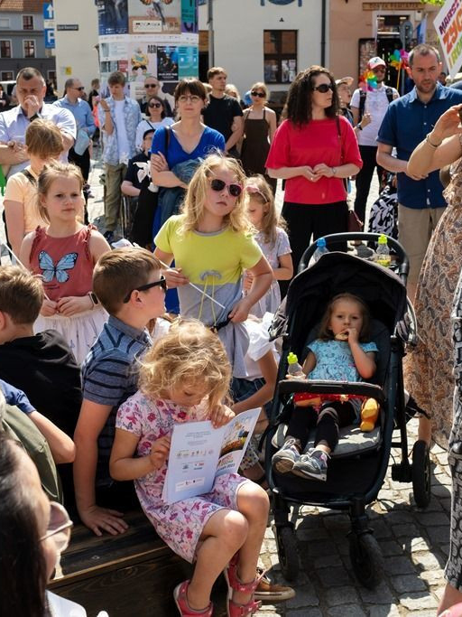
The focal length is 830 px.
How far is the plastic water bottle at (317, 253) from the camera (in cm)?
482.0
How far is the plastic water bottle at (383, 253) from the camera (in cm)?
537.9
